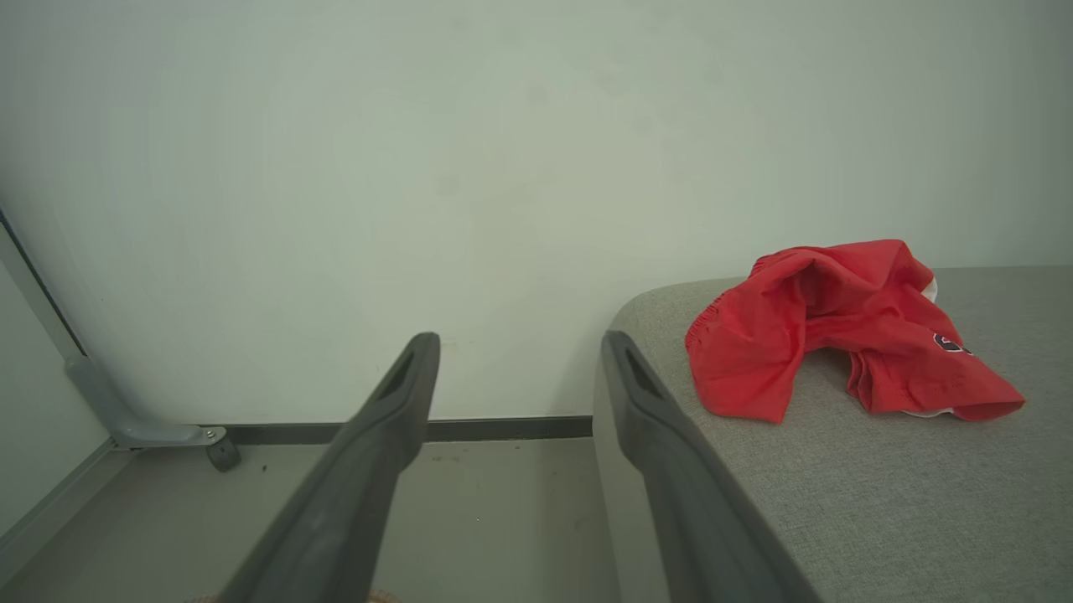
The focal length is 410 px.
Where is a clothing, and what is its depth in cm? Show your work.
Position in the image: (825, 296)
Edges: (853, 244), (854, 396)
Apparent size = sqrt((854 - 853)**2 + (396 - 244)**2) = 152 px
True size ~ 11.5 cm
Depth = focal length * true size / apparent size = 410 * 11.5 / 152 = 31.0 cm
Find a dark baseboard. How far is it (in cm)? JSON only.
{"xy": [541, 428], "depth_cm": 78.0}
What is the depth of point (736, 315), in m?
0.314
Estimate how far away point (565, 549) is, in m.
0.603
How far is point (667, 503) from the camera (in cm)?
7.0
